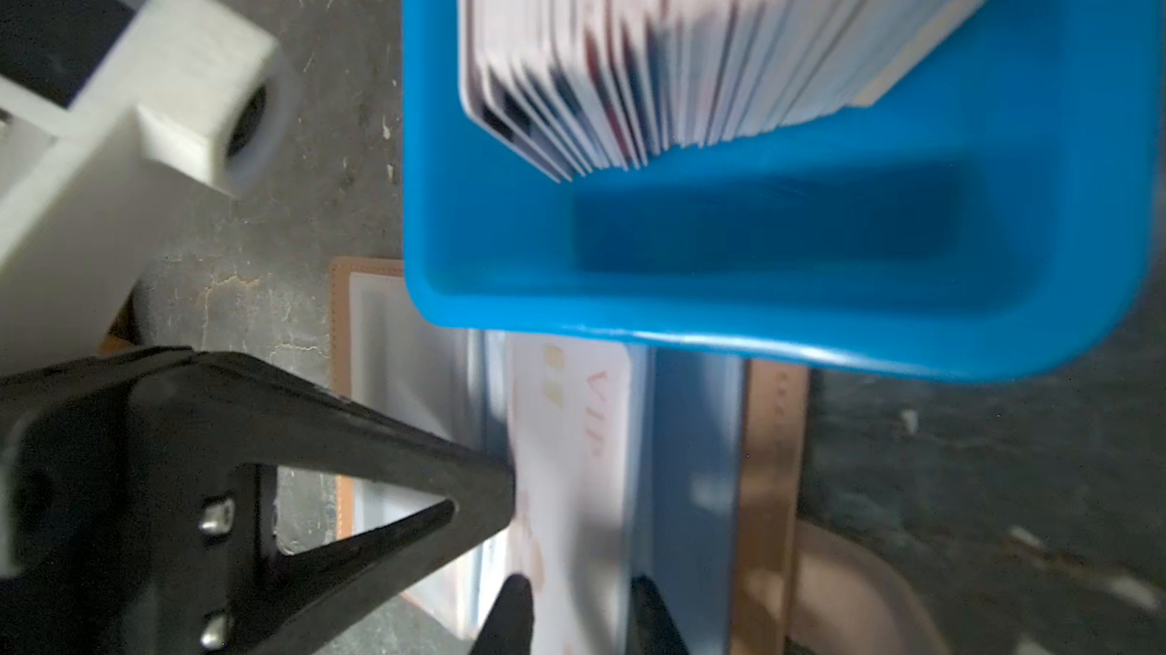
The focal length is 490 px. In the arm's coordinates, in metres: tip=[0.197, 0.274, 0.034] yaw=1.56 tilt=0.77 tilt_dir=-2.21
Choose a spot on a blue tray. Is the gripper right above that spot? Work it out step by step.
Blue tray: at (783, 328)
Going straight down, the gripper lands at: (610, 581)
Error right in the image ≈ 0.040 m
Error up in the image ≈ 0.051 m
Image right, in the arm's axes = (cos(yaw), sin(yaw)) = (cos(1.56), sin(1.56)) = (0.011, 1.000)
Image up, in the arm's axes = (-sin(yaw), cos(yaw)) = (-1.000, 0.011)
Move = error right × image right + error up × image up = 0.040 × (0.011, 1.000) + 0.051 × (-1.000, 0.011) = (-0.051, 0.041) m
New position = tip + move = (0.197, 0.274) + (-0.051, 0.041) = (0.146, 0.315) m
Length of the move = √((-0.051)² + 0.041²) = 0.065 m
Lined up (within 0.02 m)? 0.065 ≥ 0.02, so no
